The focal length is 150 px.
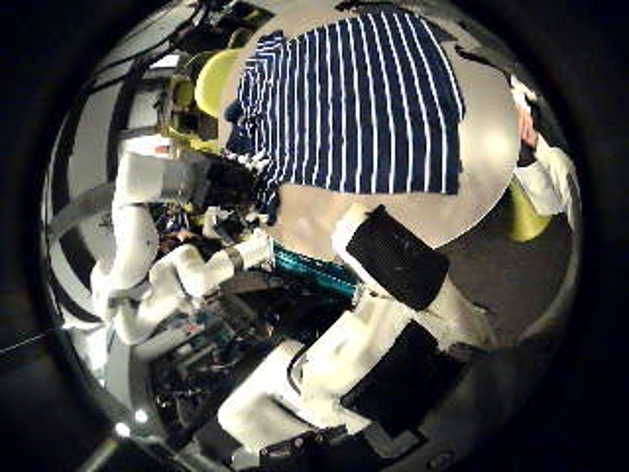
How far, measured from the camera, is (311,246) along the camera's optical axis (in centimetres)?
36.5

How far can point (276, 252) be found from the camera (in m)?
0.557

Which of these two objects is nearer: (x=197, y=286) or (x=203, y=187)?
(x=203, y=187)

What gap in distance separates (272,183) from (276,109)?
0.641ft

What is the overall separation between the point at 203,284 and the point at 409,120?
0.597 meters

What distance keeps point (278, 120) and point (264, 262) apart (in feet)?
1.673

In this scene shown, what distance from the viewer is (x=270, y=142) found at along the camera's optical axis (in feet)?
1.118

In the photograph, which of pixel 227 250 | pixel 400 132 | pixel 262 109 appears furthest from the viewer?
pixel 227 250

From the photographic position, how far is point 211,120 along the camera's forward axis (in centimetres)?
187.0

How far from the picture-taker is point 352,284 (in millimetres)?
400

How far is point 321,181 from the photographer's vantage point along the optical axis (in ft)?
0.957

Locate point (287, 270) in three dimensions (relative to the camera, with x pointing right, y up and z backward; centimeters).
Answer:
(-8.1, -14.5, -54.8)

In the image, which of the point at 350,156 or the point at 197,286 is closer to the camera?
the point at 350,156

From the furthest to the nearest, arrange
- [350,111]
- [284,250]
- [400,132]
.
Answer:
[284,250] → [350,111] → [400,132]

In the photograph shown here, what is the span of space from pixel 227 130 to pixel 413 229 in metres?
0.659

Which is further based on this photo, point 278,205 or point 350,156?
point 278,205

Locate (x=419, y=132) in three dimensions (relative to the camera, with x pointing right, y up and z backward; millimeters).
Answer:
(170, 153, -165)

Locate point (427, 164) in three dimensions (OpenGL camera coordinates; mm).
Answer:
(181, 104, -175)

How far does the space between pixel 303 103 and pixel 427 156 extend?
26.8cm

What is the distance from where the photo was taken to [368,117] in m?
0.203

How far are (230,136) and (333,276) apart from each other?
0.565 metres

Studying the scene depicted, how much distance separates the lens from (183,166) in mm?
176

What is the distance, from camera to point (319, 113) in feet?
0.816
